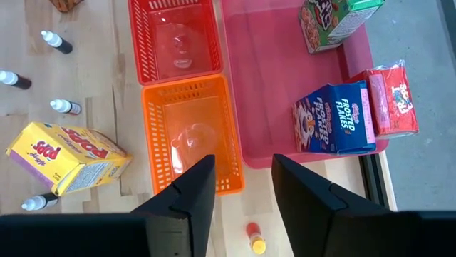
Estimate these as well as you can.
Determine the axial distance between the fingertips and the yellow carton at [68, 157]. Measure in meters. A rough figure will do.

0.10

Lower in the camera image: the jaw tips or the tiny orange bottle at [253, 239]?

the tiny orange bottle at [253, 239]

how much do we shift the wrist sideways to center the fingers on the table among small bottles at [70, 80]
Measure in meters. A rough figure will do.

0.26 left

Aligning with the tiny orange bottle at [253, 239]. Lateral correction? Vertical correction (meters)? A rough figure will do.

0.02 right / 0.17 down

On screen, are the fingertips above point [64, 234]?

yes

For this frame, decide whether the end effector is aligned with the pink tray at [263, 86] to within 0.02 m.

no

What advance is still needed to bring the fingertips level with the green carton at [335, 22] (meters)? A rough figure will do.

0.21

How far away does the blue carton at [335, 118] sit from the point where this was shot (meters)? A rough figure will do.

0.23

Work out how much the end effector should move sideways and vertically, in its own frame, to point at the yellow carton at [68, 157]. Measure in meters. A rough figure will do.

0.17 left / 0.05 down

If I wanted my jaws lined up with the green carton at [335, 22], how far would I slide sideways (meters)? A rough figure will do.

0.12 right

